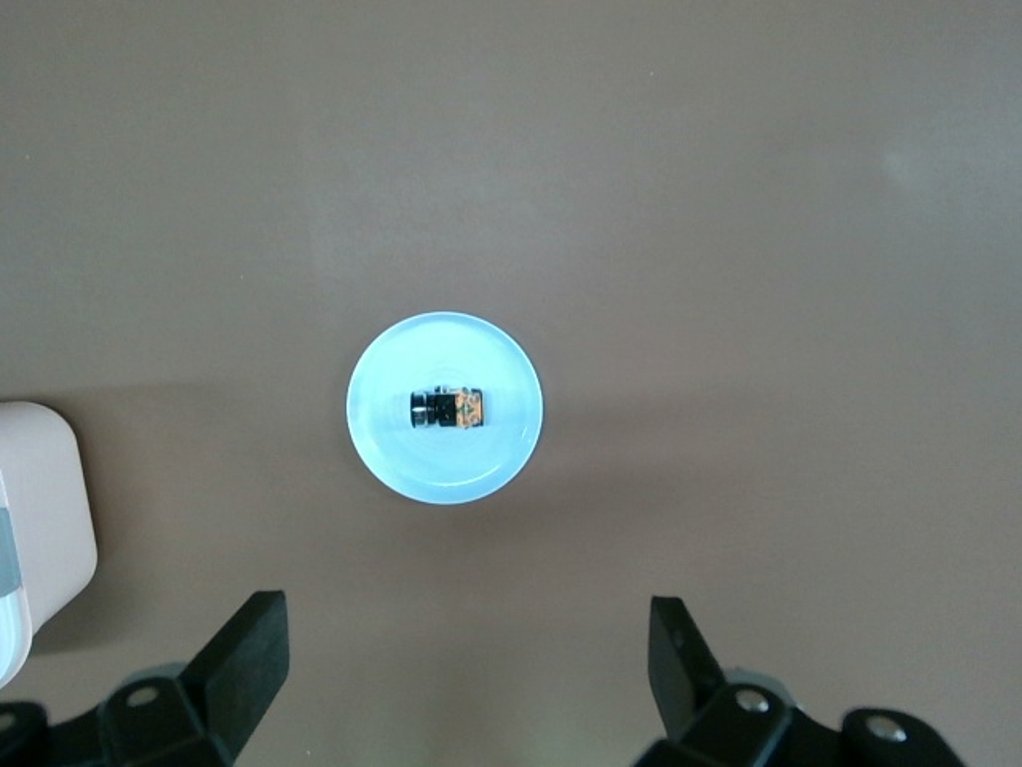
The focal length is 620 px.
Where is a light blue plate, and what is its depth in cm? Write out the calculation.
Pixel: (435, 464)
Edges: (376, 339), (513, 477)
Size in pixels = sqrt((513 - 376)^2 + (477 - 339)^2) = 194 px
Physical size: about 18.5 cm
Distance from the camera = focal length * physical size / size in pixels = 620 * 18.5 / 194 = 59.1 cm
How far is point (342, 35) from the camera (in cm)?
55.2
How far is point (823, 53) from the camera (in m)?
0.57
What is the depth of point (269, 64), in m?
0.55
